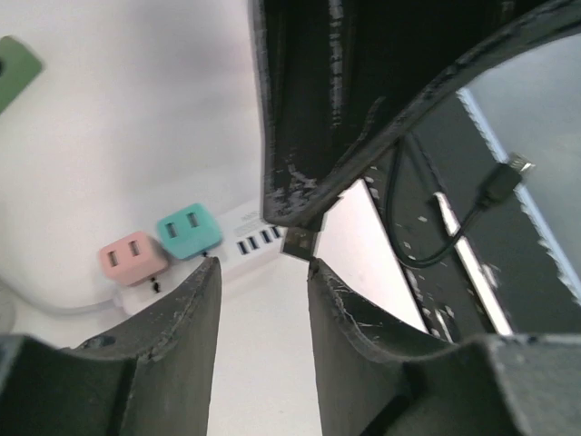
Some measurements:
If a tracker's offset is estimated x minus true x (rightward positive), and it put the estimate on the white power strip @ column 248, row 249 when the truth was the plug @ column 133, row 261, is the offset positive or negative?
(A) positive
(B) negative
A
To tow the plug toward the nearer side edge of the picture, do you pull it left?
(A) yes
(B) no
A
